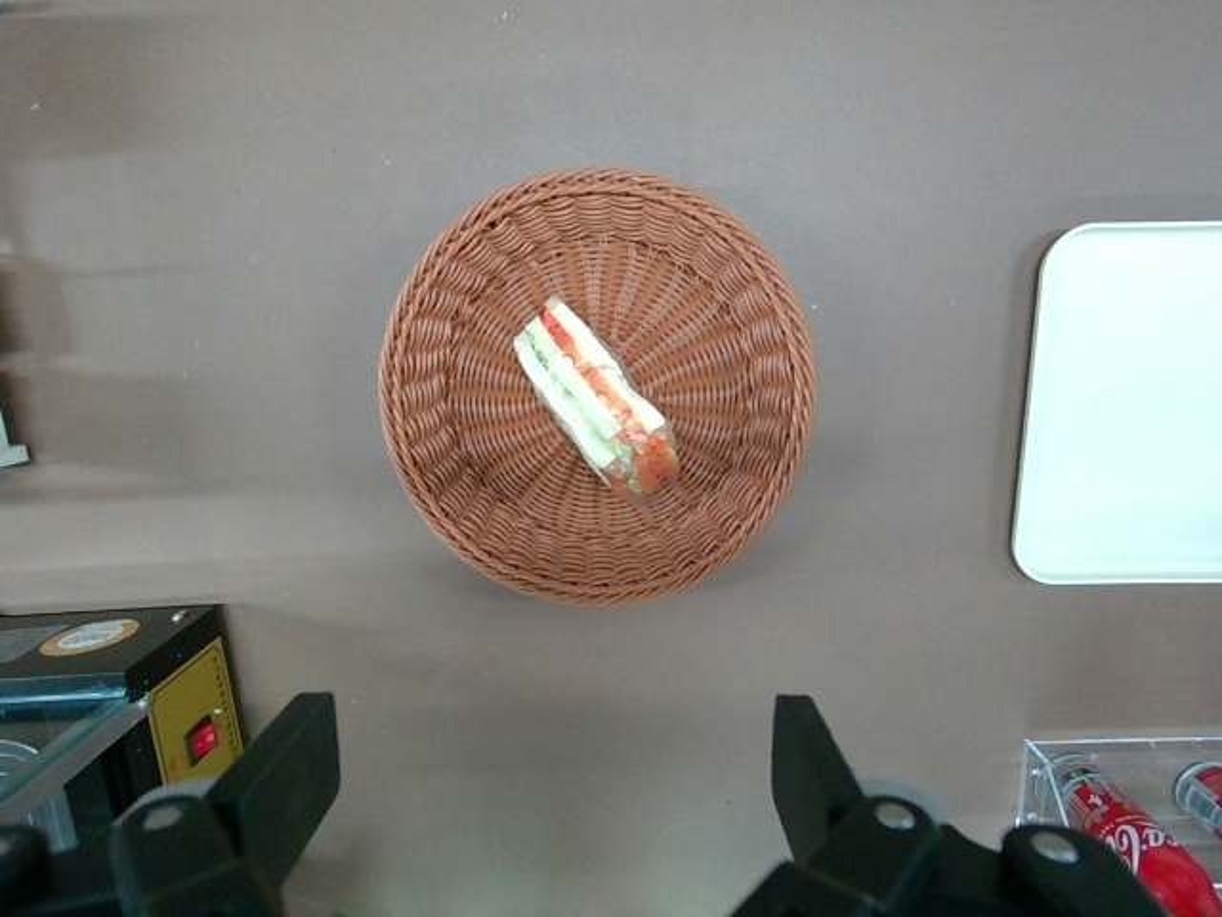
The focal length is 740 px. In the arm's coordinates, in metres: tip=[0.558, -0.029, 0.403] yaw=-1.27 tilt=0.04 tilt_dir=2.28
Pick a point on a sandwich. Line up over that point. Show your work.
Sandwich: pixel (596, 396)
Where the gripper would land: (608, 475)
Offset right in the picture ≈ -0.008 m
Offset up in the picture ≈ 0.043 m
Picture right, in the arm's axes = (cos(yaw), sin(yaw)) = (cos(-1.27), sin(-1.27)) = (0.296, -0.955)
Picture up, in the arm's axes = (-sin(yaw), cos(yaw)) = (0.955, 0.296)
Move = offset right × picture right + offset up × picture up = -0.008 × (0.296, -0.955) + 0.043 × (0.955, 0.296) = (0.039, 0.020) m
Target = tip + move = (0.558, -0.029) + (0.039, 0.020) = (0.597, -0.009) m
Length of the move = √(0.039² + 0.020²) = 0.044 m
Already lined up (within 0.02 m)? 0.044 ≥ 0.02, so no
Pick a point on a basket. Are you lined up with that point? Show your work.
Basket: pixel (442, 344)
Where the gripper would land: (608, 475)
Offset right in the picture ≈ -0.121 m
Offset up in the picture ≈ 0.074 m
Picture right, in the arm's axes = (cos(yaw), sin(yaw)) = (cos(-1.27), sin(-1.27)) = (0.296, -0.955)
Picture up, in the arm's axes = (-sin(yaw), cos(yaw)) = (0.955, 0.296)
Move = offset right × picture right + offset up × picture up = -0.121 × (0.296, -0.955) + 0.074 × (0.955, 0.296) = (0.035, 0.137) m
Target = tip + move = (0.558, -0.029) + (0.035, 0.137) = (0.593, 0.108) m
Length of the move = √(0.035² + 0.137²) = 0.141 m
Lined up (within 0.02 m)? 0.141 ≥ 0.02, so no
